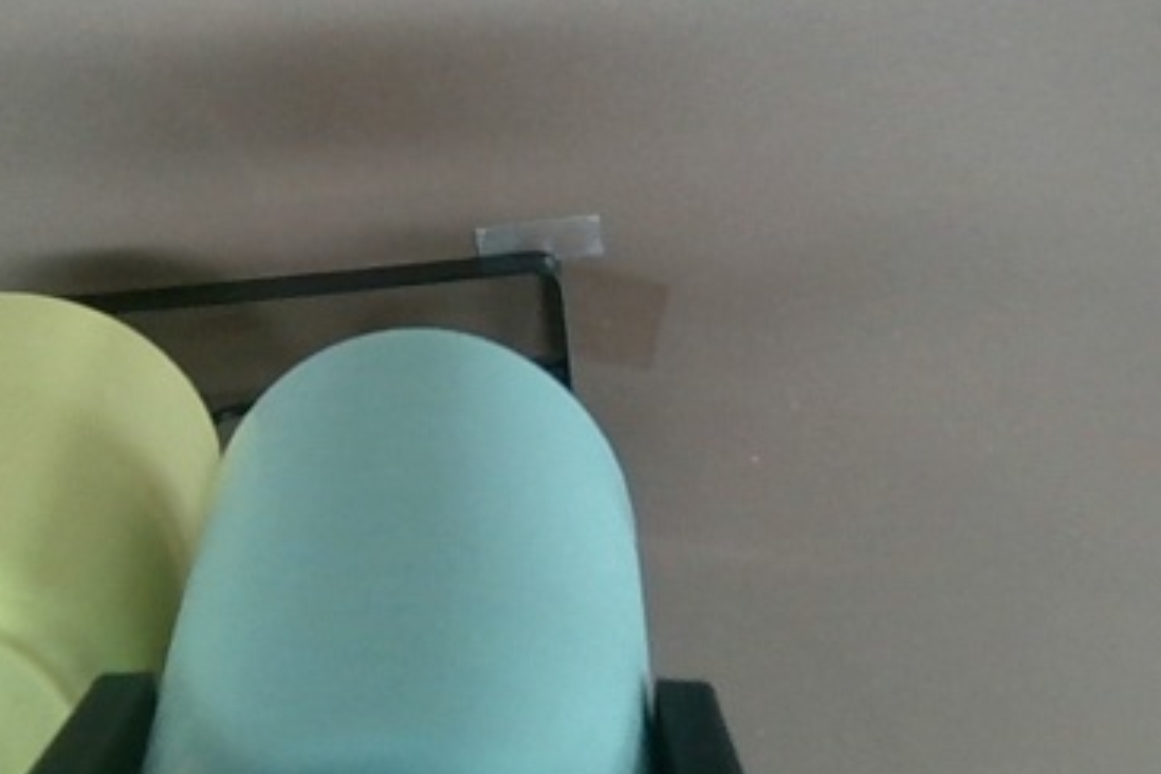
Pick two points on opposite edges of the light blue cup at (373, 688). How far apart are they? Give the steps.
Physical span: about 5.7 cm
Endpoints: (163, 688), (645, 688)
Span in pixels = 645 - 163 = 482 px
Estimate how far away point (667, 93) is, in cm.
29.2
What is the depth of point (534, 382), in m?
0.194
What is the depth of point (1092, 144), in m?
0.295
